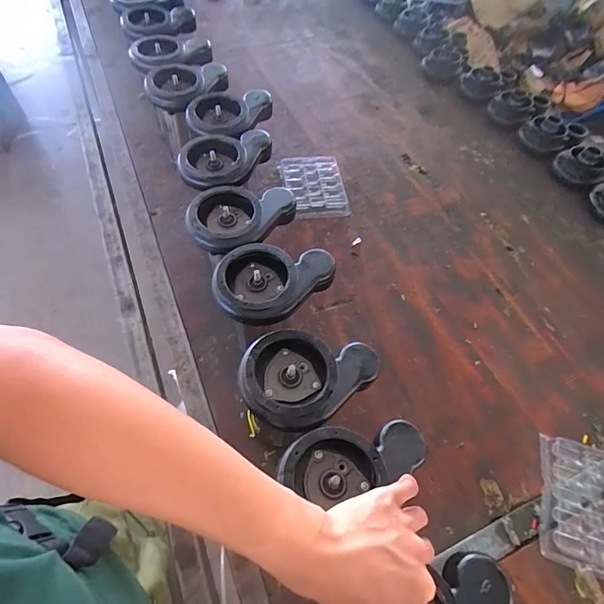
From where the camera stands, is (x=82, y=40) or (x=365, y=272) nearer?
(x=365, y=272)

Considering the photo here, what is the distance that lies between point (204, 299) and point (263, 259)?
214mm

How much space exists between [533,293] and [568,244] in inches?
7.50

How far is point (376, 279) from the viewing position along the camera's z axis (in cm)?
78.5

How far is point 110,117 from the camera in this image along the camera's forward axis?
0.90 meters

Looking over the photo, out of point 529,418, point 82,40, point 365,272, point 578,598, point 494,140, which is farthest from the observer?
point 82,40

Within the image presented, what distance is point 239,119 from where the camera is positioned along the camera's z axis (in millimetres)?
724

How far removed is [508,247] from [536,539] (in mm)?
561

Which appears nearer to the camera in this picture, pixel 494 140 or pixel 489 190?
pixel 489 190

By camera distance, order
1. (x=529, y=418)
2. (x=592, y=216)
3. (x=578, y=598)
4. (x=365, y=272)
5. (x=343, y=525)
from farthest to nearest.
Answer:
(x=592, y=216), (x=365, y=272), (x=529, y=418), (x=578, y=598), (x=343, y=525)

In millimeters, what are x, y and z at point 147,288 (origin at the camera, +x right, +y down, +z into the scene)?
(-286, -25, 722)

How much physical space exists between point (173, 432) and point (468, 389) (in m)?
0.56

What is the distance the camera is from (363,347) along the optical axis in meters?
0.49

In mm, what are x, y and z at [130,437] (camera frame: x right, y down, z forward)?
(-102, 80, 232)

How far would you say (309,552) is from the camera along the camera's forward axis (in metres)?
0.27

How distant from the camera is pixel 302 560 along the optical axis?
0.27 meters

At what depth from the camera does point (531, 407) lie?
0.66m

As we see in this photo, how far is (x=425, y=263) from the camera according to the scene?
81.6 cm

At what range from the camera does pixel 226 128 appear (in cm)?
71.6

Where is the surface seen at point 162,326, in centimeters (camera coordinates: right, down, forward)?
(-24.5, 4.4, 68.7)

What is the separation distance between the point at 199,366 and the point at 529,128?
3.440 feet

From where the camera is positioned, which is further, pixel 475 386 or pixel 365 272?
pixel 365 272

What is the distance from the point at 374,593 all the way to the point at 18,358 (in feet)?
0.95
